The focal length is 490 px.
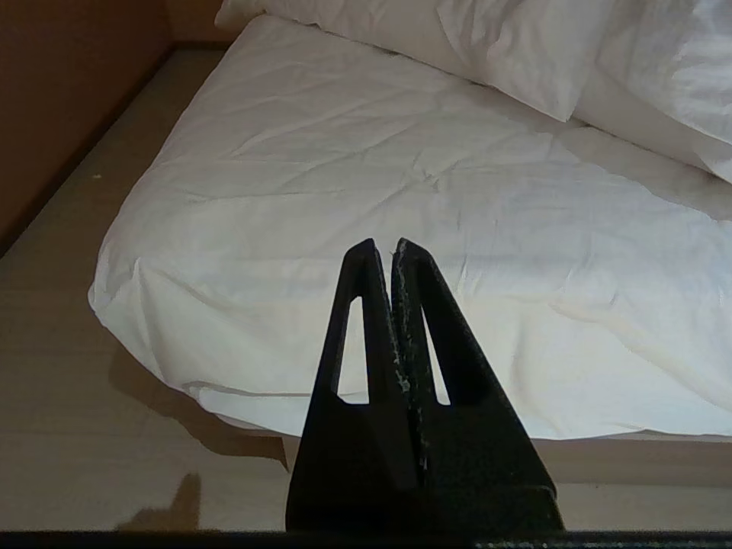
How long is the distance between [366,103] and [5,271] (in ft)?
3.564

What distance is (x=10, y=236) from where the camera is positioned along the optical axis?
4.354 feet

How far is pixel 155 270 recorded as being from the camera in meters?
0.525

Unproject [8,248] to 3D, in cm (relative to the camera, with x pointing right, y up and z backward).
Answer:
(-97.1, 6.9, -131.0)

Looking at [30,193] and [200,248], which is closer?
[200,248]

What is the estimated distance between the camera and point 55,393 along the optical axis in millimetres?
992

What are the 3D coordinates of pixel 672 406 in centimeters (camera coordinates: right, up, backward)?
(36.1, -15.6, -58.2)

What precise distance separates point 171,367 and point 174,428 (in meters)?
0.396

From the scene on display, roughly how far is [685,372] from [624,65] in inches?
13.89

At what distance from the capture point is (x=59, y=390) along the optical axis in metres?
0.995

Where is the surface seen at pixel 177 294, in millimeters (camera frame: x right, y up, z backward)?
(-207, -22, -537)

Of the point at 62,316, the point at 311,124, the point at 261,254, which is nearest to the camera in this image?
the point at 261,254

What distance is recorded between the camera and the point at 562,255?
1.660ft

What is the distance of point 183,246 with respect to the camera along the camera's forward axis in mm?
527

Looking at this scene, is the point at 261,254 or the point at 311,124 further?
the point at 311,124

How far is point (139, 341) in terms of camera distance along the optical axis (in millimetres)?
594

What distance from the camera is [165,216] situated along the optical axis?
0.541m

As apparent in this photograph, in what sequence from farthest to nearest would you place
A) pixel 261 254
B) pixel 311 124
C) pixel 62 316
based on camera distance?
pixel 62 316
pixel 311 124
pixel 261 254

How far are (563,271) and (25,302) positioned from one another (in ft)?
4.013

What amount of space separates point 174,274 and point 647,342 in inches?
20.06

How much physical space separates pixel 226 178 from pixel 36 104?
121.7 cm

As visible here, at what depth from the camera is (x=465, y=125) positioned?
68.5 cm
